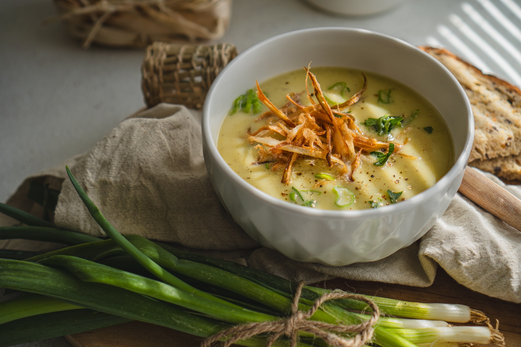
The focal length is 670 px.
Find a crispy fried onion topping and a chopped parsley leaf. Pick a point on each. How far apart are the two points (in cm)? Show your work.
Crispy fried onion topping: at (312, 133), depth ≈ 37.2 cm
Chopped parsley leaf: at (383, 124), depth ≈ 39.3 cm
Offset across the image ≈ 4.4 cm
Depth offset = 39.3 - 37.2 = 2.1 cm
Straight-line distance = √(offset across the image² + depth offset²) = √(4.4² + 2.1²) = 4.9 cm
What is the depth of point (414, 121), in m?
0.40
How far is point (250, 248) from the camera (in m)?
0.41
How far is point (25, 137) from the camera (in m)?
0.58
